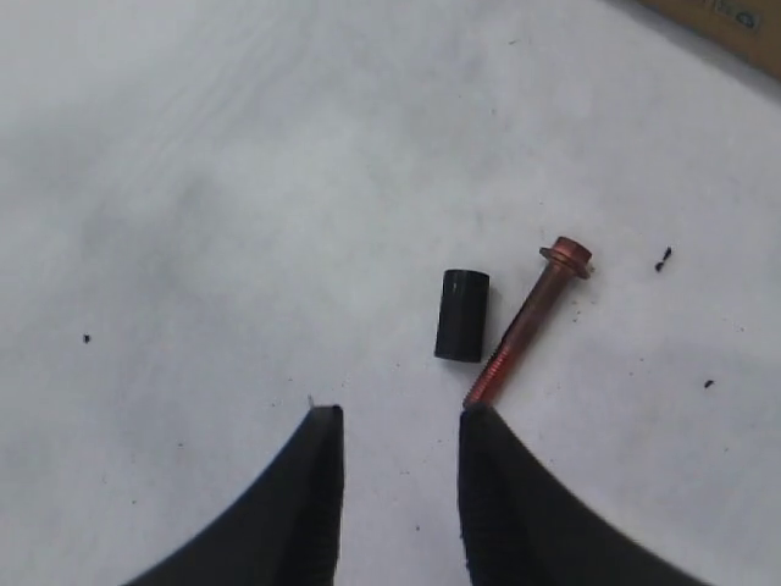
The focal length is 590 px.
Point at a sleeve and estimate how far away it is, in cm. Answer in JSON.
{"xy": [463, 315], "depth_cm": 22.4}
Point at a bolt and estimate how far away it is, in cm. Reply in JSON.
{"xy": [527, 320], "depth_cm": 22.3}
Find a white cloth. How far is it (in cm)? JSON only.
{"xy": [183, 182], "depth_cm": 27.5}
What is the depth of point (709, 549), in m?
0.204
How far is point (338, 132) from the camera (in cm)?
26.3
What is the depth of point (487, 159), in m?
0.247
